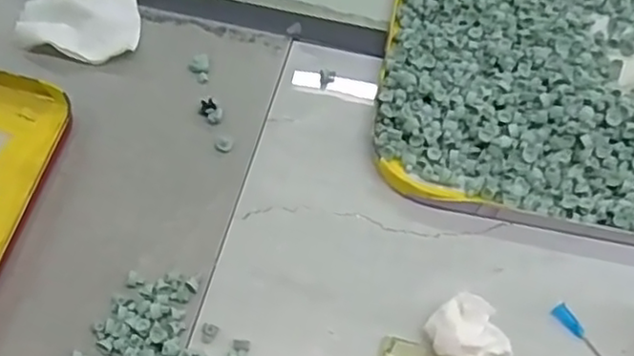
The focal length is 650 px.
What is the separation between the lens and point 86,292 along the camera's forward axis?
31.6 centimetres

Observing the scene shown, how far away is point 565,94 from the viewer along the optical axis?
0.371 m

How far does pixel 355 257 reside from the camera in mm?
343

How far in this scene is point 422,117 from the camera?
364 mm

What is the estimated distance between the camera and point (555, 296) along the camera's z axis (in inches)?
13.07

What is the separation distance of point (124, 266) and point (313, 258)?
99 mm

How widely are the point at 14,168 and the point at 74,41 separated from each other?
0.314 feet

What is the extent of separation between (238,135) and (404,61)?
10.5 centimetres

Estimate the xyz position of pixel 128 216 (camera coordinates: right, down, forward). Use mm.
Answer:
(-101, 21, 338)

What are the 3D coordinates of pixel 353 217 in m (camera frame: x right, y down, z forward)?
(0.018, 0.022, 0.353)

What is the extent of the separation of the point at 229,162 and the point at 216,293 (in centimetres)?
7.7

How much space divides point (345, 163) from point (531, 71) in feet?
0.378

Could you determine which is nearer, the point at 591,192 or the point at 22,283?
the point at 22,283

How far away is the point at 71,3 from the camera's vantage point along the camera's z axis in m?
0.401

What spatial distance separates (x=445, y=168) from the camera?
0.361 meters

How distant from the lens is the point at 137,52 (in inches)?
15.64

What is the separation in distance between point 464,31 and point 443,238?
5.34 inches

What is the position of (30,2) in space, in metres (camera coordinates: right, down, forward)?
(-0.184, -0.112, 0.409)

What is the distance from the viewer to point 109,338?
0.303m
